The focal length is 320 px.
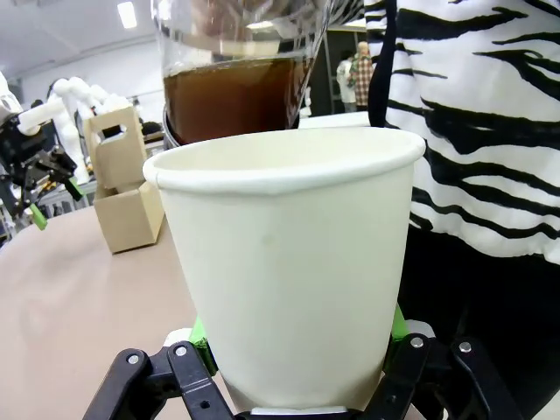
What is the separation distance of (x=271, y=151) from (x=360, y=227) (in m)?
0.07

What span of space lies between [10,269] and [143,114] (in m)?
5.81

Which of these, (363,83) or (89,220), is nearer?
(89,220)

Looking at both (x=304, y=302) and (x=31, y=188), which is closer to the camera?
(x=304, y=302)

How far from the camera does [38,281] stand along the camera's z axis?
40.8 cm

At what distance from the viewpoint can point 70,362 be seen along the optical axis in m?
0.25

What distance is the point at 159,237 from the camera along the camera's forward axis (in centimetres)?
51.6

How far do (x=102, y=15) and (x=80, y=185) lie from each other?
9.502ft

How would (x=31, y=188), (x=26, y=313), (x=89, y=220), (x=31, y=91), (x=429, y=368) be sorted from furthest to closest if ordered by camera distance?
(x=31, y=91)
(x=89, y=220)
(x=31, y=188)
(x=26, y=313)
(x=429, y=368)

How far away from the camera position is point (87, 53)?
15.522 ft

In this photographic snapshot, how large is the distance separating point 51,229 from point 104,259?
0.34 m

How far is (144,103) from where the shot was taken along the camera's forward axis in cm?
544.3

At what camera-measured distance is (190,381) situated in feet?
0.27

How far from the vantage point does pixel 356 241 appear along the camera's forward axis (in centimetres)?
6.7

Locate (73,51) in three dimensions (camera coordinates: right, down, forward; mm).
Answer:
(-3659, -2978, 4235)

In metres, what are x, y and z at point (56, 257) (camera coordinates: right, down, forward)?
(-0.418, 0.073, 0.490)

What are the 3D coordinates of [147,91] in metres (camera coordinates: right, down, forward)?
(-2.534, -2.437, 5.399)

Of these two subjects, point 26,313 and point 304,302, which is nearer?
point 304,302

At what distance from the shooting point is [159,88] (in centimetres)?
545.8

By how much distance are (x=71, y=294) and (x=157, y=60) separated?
6.20 m

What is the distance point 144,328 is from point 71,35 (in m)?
5.04

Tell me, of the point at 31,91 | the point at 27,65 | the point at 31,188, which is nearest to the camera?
the point at 31,188

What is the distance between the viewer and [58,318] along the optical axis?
1.044ft
